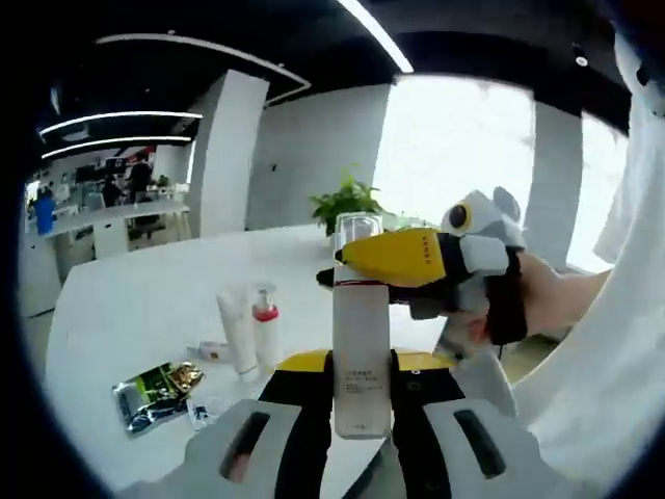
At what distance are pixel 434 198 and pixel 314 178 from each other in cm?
154.7

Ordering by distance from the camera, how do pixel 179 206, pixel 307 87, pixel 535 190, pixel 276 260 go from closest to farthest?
1. pixel 276 260
2. pixel 535 190
3. pixel 179 206
4. pixel 307 87

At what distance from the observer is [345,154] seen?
98.24 inches

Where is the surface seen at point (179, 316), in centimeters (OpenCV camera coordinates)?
(-42.4, 14.6, 39.3)

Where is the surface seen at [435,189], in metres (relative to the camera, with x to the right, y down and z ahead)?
(0.855, -0.696, 2.122)

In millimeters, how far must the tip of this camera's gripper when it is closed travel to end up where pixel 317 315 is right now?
444

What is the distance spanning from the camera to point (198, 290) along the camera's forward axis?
1.709 feet

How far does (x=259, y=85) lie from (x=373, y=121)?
5.308 feet

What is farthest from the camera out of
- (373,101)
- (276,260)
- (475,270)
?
(373,101)

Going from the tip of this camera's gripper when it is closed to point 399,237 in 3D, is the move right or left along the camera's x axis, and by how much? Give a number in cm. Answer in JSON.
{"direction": "right", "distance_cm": 2.4}

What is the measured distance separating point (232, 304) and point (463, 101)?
8.657 feet

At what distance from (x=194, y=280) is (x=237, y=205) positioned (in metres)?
2.383

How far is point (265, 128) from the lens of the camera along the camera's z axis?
3.019 metres

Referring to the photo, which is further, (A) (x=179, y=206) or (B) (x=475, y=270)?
(A) (x=179, y=206)

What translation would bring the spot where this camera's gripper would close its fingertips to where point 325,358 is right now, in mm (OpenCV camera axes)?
(-11, -1, -27)

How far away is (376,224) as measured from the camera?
12.5 cm

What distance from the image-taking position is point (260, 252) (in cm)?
92.1

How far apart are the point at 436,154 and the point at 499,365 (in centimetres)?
229.3

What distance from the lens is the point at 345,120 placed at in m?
2.404

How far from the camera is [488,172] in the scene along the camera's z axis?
5.905 feet

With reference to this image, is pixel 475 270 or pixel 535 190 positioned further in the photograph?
pixel 535 190

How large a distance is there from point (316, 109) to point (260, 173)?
1.346m

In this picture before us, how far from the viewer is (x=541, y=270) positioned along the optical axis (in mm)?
133

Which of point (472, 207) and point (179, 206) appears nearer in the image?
point (472, 207)

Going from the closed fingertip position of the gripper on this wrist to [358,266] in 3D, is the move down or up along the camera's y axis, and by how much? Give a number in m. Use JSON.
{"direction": "up", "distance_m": 0.046}

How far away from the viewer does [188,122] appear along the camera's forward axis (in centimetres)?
328.0

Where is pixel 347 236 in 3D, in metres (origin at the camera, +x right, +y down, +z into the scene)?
(-0.003, -0.010, 0.116)
